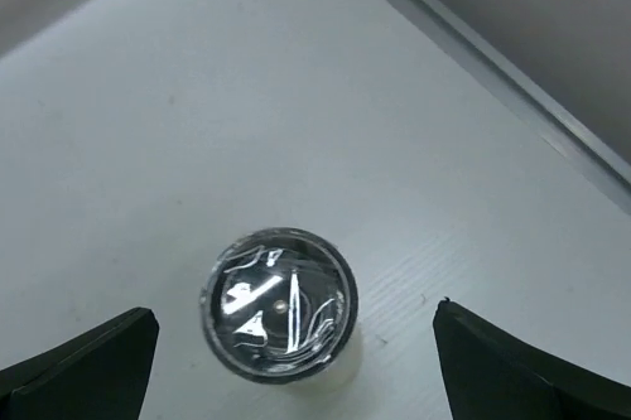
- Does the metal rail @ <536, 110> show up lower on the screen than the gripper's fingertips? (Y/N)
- N.
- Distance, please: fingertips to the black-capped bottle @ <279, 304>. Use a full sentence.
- The straight-line distance between the gripper tips and the black-capped bottle @ <279, 304> is 1.7 inches.
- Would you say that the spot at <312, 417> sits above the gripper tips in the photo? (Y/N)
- N.
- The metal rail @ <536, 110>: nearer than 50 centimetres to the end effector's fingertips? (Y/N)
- Y.
